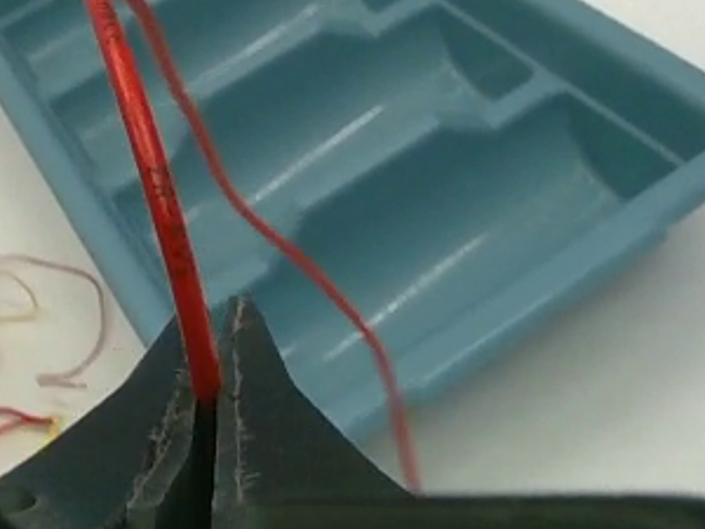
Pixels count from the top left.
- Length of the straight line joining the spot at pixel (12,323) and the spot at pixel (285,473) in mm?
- 525 mm.
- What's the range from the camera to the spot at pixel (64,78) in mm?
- 636 mm.
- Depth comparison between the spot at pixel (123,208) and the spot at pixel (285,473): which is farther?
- The spot at pixel (123,208).
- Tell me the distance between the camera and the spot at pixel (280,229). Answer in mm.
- 489 mm.
